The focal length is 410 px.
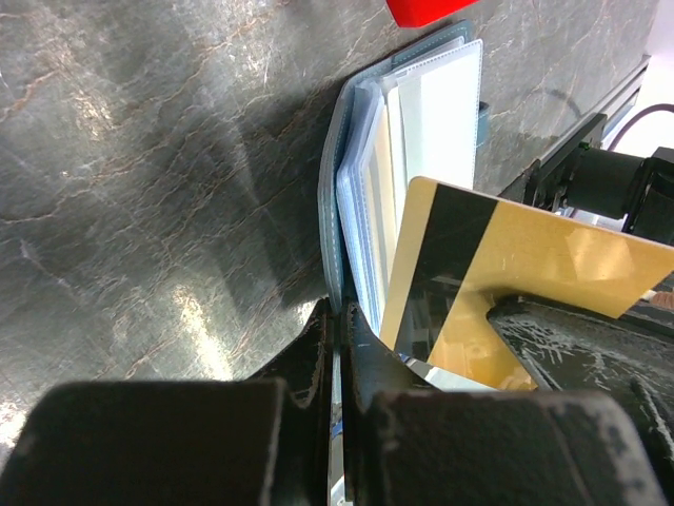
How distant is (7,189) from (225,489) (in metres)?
0.095

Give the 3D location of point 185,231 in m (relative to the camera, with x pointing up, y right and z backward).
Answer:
(0.007, -0.049, -0.128)

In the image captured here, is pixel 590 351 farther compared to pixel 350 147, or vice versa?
pixel 350 147

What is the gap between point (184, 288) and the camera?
135mm

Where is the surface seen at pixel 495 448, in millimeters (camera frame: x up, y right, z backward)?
(-14, 11, -30)

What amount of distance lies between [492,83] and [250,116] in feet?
0.580

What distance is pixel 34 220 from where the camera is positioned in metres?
0.096

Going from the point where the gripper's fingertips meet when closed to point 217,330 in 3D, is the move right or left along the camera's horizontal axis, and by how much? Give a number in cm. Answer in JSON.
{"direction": "left", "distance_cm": 4.5}

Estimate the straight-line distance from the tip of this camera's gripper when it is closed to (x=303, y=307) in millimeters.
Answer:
42

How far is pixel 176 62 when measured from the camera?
107 mm

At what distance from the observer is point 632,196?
0.377 m

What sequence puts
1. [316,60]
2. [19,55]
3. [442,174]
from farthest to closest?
1. [442,174]
2. [316,60]
3. [19,55]

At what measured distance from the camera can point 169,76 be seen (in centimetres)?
10.7

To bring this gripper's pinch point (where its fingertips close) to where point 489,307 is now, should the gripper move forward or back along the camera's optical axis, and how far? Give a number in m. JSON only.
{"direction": "back", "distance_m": 0.039}

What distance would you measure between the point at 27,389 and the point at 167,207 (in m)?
0.061

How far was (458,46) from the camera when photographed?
194mm

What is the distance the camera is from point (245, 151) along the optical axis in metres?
0.134

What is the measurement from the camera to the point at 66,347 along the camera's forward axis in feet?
0.370

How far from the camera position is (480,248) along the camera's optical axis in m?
0.096

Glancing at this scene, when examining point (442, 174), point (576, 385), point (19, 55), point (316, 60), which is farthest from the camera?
point (442, 174)

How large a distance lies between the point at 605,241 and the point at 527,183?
30.8 cm

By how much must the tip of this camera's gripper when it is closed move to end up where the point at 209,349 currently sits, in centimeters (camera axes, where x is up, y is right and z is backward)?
(-1.6, -4.8, -0.4)

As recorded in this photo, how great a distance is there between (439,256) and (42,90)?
9.8cm

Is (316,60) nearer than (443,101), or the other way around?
(316,60)

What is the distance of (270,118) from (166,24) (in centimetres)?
4.1

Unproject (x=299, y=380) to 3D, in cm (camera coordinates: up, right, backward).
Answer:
(-2.4, -0.8, -7.8)

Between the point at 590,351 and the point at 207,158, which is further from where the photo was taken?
the point at 207,158
